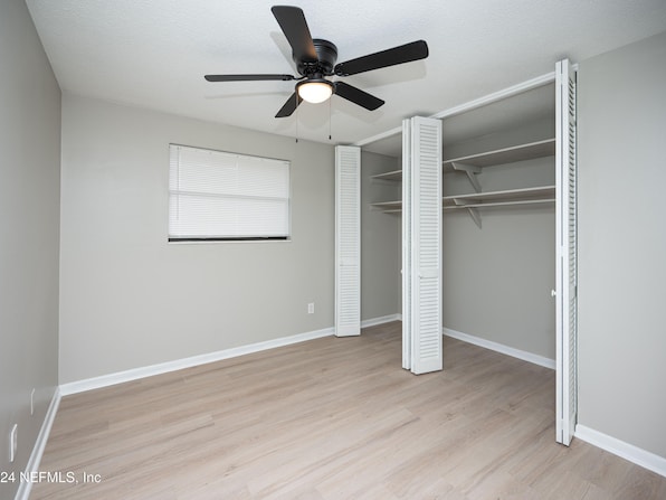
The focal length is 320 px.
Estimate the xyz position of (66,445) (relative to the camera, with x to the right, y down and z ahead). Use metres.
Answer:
(-1.68, 1.23, 2.03)

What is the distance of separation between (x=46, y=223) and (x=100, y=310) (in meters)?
0.94

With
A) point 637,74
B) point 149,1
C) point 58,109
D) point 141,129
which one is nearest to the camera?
point 149,1

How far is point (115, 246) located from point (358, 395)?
2.48 metres

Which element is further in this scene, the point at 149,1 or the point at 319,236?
the point at 319,236

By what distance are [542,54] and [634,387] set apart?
2.14 metres

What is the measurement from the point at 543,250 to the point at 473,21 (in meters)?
2.44

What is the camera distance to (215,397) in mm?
2653

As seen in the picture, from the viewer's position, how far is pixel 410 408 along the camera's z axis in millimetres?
2491

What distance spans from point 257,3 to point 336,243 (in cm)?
282

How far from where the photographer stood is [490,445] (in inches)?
81.1

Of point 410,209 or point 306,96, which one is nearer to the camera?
point 306,96

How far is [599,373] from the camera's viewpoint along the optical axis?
209 cm

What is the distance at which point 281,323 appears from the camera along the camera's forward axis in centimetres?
386

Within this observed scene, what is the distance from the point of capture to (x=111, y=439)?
6.90ft

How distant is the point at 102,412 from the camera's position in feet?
7.94

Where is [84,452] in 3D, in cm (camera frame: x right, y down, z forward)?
(-152, 123, 197)

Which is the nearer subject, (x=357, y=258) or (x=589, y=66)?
(x=589, y=66)

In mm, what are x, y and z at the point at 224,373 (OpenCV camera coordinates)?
(-1046, 1178, 3102)

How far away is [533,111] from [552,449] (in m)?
2.78

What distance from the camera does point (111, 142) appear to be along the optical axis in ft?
9.33

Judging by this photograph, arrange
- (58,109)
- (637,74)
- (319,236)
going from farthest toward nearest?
(319,236)
(58,109)
(637,74)

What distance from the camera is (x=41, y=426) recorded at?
2041 mm
